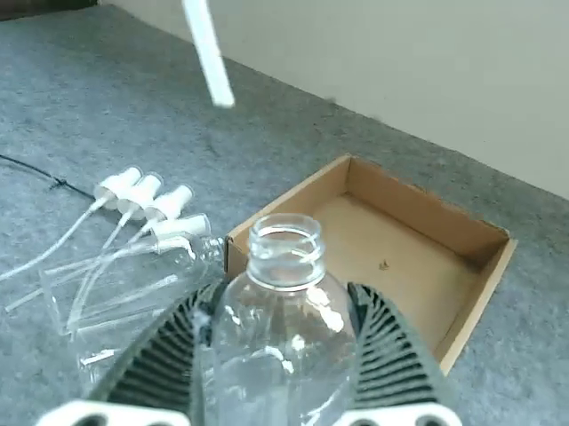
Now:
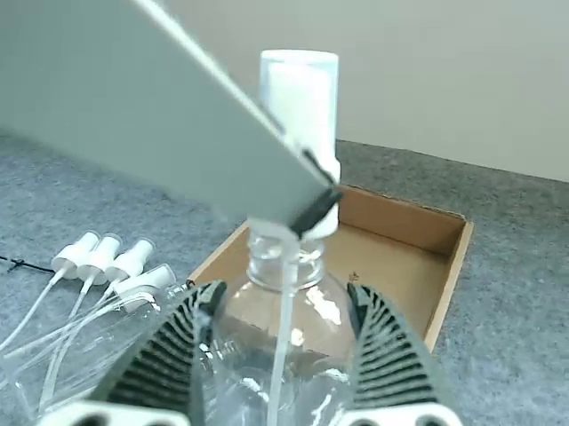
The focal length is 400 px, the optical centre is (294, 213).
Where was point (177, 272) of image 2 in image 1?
[213, 224]
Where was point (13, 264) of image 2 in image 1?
[56, 182]
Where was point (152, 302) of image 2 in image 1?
[187, 247]
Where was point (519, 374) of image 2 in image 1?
[531, 395]
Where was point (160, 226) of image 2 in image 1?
[201, 176]
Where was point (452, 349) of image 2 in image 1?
[470, 357]
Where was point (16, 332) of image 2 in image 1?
[52, 249]
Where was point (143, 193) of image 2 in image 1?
[188, 139]
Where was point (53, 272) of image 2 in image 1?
[94, 198]
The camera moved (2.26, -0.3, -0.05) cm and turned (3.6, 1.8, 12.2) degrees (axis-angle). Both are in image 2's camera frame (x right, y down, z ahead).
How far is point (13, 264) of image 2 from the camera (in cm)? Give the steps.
Match in image 1: (56, 182)
Lens distortion: small
Without the rotation = (56, 182) rotated by (-3.6, -1.8, -12.2) degrees = (40, 260)
Shift in x = 40 − 13 = 27 px
Pixels from centre = 40 − 294 = -254 px
Depth = (focal length × move right − pixels from centre × move ahead) ÷ shift = (400 × 2.26 − (-254) × (-0.05)) ÷ 27 = (904 − 12.7) ÷ 27 = 891.3 ÷ 27 = 33.0 cm
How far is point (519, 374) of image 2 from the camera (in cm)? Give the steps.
Match in image 1: (531, 395)
Lens distortion: small
Without the rotation = (531, 395) rotated by (-3.6, -1.8, -12.2) degrees = (556, 368)
Shift in x = 556 − 519 = 37 px
Pixels from centre = 556 − 294 = 262 px
Depth = (focal length × move right − pixels from centre × move ahead) ÷ shift = (400 × 2.26 − 262 × (-0.05)) ÷ 37 = (904 − (-13.1)) ÷ 37 = 917.1 ÷ 37 = 24.8 cm
